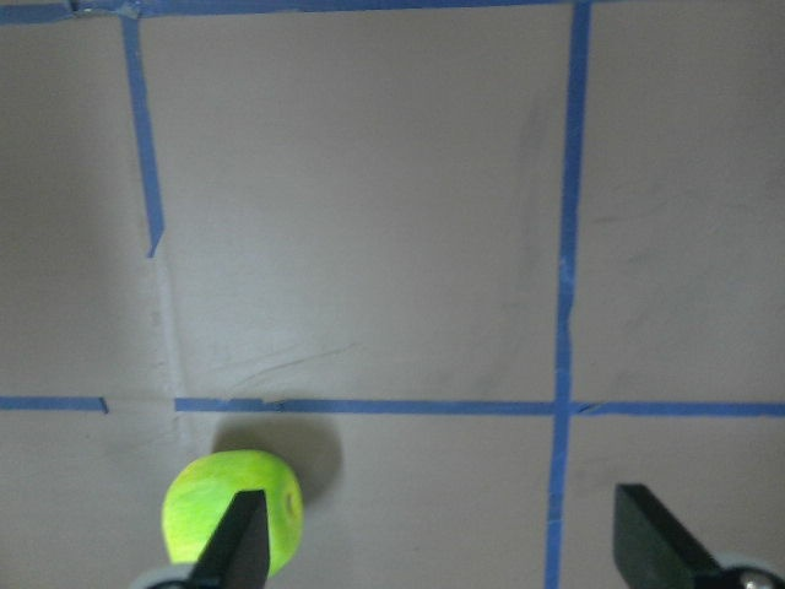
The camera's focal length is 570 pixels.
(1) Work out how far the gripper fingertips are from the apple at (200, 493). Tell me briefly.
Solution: Around 0.204 m to the apple at (200, 493).
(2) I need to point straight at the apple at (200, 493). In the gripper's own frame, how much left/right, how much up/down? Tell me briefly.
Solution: Move 0.121 m to the left and 0.068 m down.
